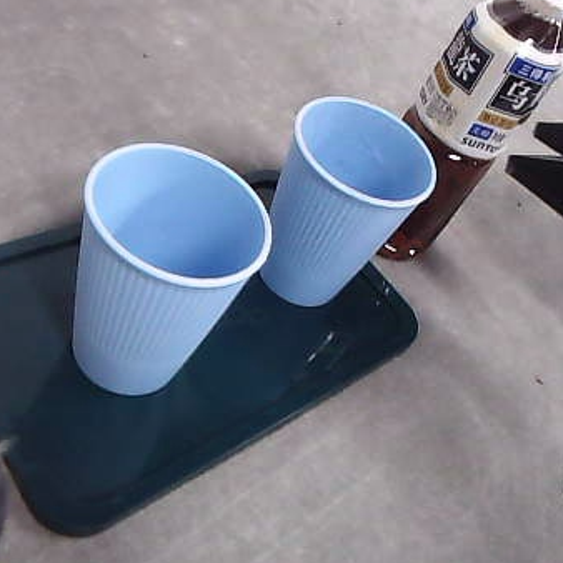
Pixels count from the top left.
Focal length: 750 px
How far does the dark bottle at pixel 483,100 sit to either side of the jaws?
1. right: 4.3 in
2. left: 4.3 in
1. right: 4.3 in

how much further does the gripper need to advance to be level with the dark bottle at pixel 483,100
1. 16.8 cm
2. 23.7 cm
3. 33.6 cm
3. 33.6 cm

